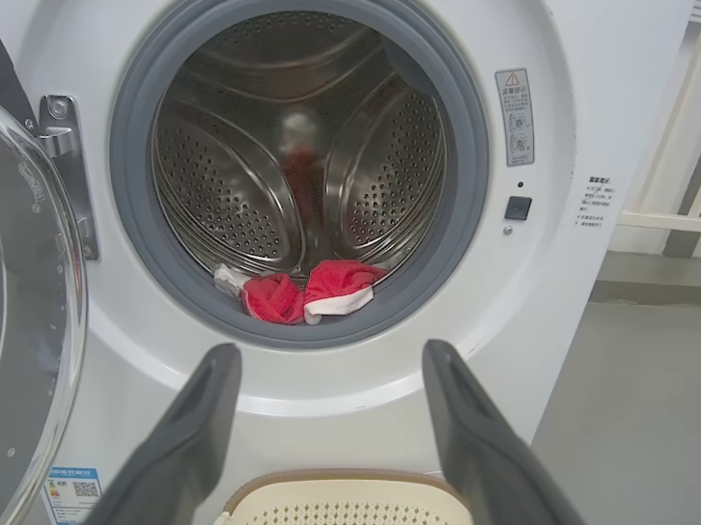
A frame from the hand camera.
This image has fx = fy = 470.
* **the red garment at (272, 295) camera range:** 51 cm.
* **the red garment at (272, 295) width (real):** 7 cm.
